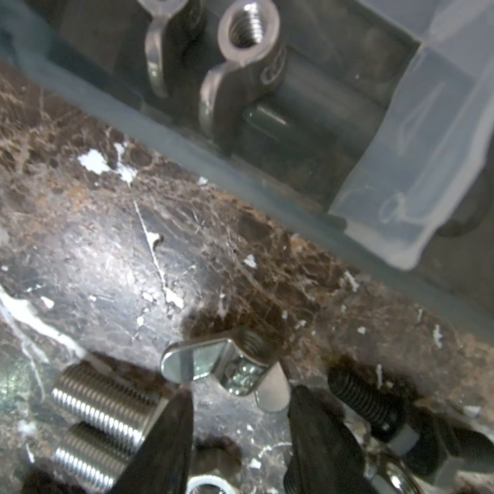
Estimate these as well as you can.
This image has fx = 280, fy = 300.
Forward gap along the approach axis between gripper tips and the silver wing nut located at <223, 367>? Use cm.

0.8 centimetres

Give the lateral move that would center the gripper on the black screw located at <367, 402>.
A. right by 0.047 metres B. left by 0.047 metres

A

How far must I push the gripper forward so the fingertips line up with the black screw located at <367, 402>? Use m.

0.006 metres

